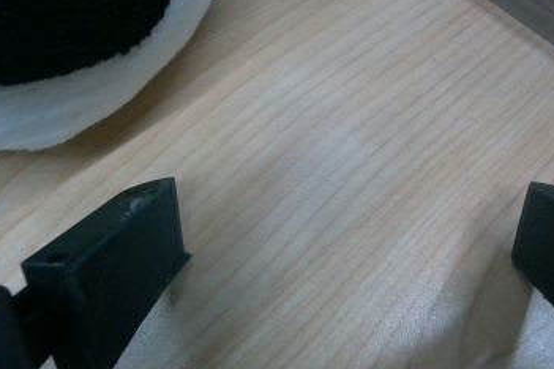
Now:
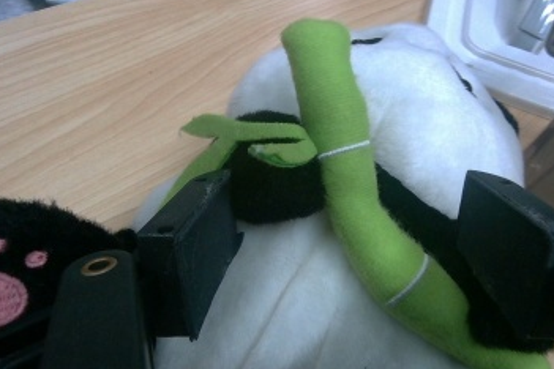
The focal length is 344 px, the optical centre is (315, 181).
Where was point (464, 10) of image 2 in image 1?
out of view
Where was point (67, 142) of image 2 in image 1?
out of view
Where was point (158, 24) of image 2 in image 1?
out of view
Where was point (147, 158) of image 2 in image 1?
out of view
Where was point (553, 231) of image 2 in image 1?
on the gripper
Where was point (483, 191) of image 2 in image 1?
on the gripper
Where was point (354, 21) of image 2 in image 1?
out of view
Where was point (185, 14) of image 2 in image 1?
out of view
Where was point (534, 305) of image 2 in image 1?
on the gripper
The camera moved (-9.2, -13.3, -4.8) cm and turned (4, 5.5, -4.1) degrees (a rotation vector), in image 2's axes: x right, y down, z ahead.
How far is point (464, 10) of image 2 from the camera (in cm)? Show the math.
In image 1: out of view, so can't triangulate
Depth by eye: about 33.3 cm
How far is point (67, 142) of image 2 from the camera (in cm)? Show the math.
In image 1: out of view, so can't triangulate
Depth by eye: about 21.1 cm
